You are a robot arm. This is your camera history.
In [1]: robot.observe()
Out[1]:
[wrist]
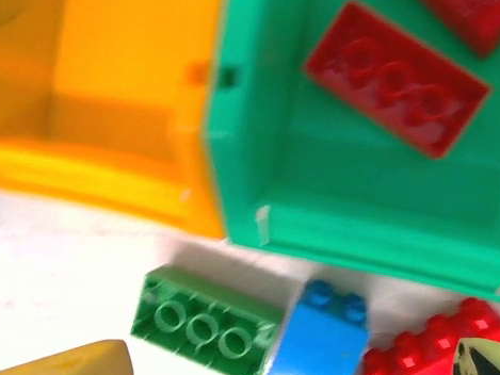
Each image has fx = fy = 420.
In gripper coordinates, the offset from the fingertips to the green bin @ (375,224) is 1.2 inches right, 0.1 inches up and 2.4 inches forward.
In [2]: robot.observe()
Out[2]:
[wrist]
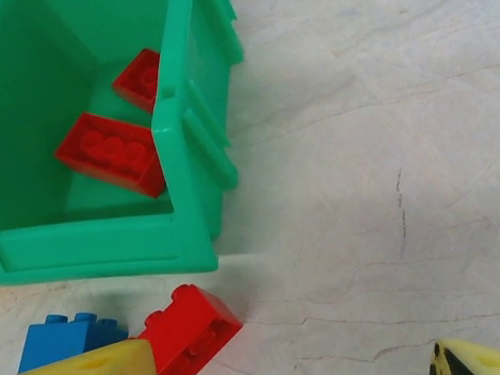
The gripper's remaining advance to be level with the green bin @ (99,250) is 3.6 inches.
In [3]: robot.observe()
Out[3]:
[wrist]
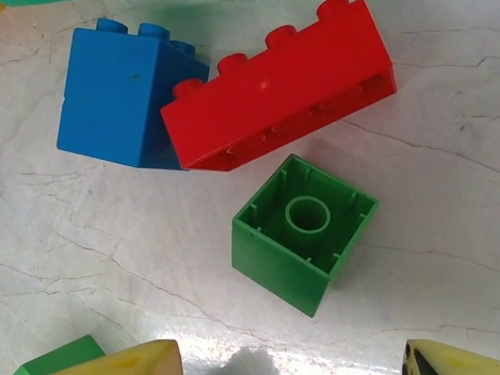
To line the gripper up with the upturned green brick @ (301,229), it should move 0.1 inches right and 0.6 inches up.
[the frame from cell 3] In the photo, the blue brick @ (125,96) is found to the left of the gripper.
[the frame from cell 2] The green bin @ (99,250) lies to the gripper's left.
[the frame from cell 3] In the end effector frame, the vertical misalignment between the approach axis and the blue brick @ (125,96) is 1.8 inches up.
